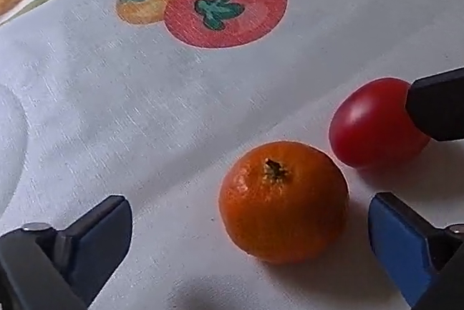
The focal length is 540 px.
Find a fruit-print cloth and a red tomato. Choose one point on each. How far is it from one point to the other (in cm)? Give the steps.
Fruit-print cloth: at (225, 41), depth ≈ 24.4 cm
Red tomato: at (372, 128), depth ≈ 17.1 cm
Offset across the image ≈ 6.2 cm
Depth offset = 24.4 − 17.1 = 7.3 cm
Total distance = √(offset across the image² + depth offset²) = √(6.2² + 7.3²) = 9.6 cm
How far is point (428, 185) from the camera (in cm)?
17.4
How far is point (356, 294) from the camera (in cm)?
15.1
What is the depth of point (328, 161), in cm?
16.0
